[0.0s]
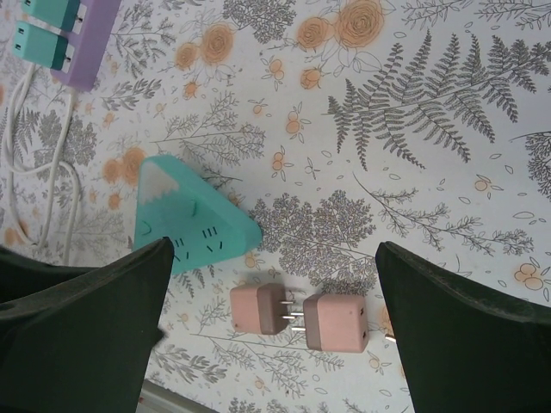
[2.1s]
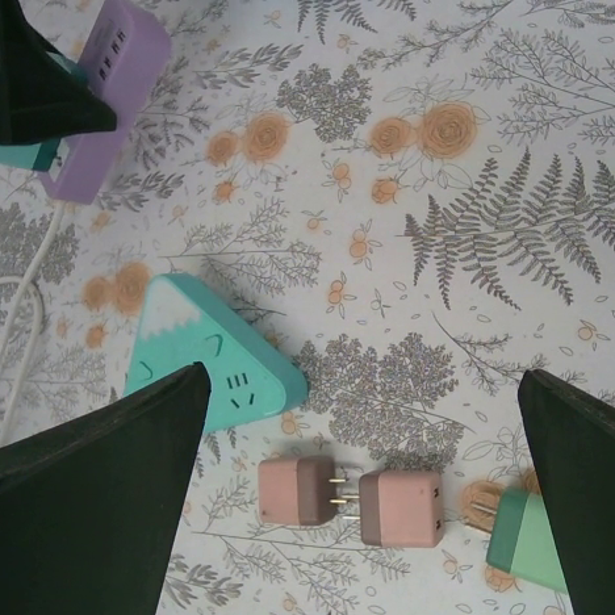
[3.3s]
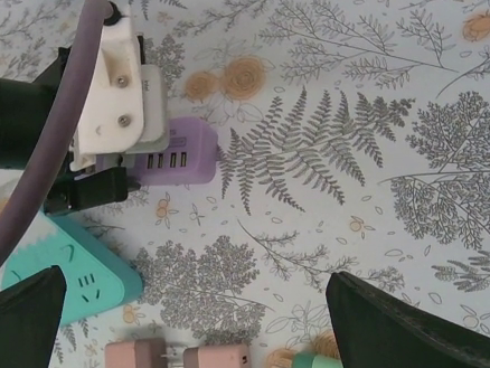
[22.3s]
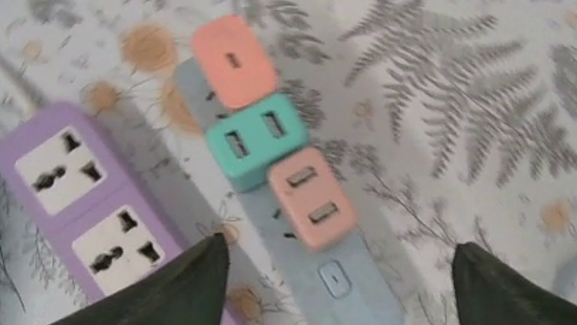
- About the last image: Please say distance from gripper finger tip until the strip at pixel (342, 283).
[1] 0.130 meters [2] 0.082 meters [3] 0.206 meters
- [1] 0.130 meters
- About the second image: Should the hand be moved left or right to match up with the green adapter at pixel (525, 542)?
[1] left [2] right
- [2] right
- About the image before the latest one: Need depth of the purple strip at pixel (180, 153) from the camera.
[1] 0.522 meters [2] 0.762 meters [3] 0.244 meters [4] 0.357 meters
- [4] 0.357 meters
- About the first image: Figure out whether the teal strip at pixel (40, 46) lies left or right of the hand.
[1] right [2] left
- [2] left
